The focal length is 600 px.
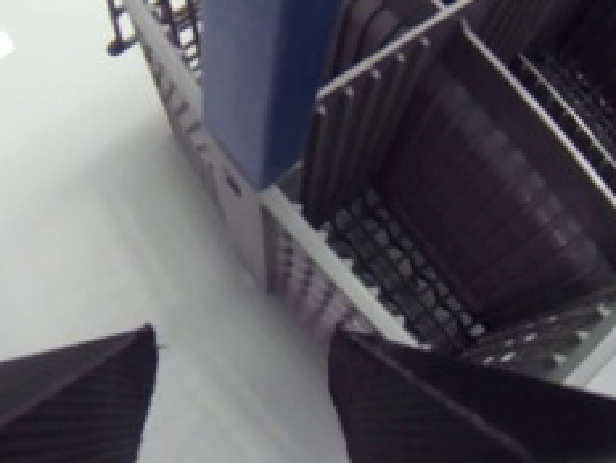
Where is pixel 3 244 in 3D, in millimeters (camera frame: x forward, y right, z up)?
(220, -122, -7)

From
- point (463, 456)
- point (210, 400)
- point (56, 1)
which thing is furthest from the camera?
point (56, 1)

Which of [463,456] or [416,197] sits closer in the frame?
[463,456]

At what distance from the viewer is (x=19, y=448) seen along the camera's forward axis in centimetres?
5.3

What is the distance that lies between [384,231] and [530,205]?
0.074 m

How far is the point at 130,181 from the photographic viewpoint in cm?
23.1

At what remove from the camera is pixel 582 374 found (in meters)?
0.113

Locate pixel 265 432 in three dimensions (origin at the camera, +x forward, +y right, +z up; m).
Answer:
(0.208, -0.014, -0.073)

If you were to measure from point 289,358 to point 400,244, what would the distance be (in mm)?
58

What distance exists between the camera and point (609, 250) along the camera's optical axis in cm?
13.9

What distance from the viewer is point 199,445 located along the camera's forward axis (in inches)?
8.09

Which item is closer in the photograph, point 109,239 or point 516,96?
point 516,96

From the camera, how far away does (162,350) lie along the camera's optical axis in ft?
0.702

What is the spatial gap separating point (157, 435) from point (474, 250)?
128 mm

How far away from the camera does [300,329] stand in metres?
0.217

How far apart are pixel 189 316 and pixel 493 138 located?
4.98 inches

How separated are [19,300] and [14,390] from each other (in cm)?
17.3

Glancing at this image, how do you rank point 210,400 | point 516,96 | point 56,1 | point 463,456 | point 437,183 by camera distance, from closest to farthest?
1. point 463,456
2. point 516,96
3. point 437,183
4. point 210,400
5. point 56,1

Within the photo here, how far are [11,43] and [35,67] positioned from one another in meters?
0.021

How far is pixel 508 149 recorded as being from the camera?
15.2cm

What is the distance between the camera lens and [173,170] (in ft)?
0.767

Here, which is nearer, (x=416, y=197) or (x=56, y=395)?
(x=56, y=395)

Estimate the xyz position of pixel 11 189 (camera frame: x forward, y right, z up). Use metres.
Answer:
(0.227, -0.122, 0.016)
